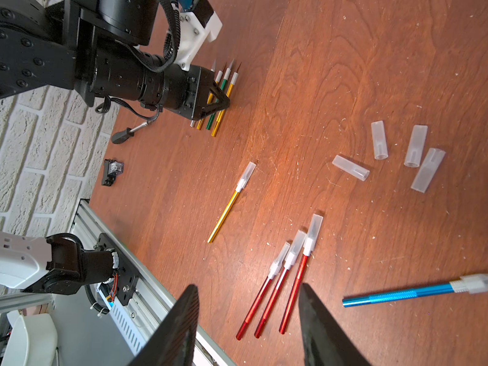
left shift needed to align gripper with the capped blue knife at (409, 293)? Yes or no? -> no
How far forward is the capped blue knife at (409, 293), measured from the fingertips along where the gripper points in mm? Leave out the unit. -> 66
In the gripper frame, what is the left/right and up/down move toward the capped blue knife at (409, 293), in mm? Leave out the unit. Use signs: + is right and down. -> (149, 87)
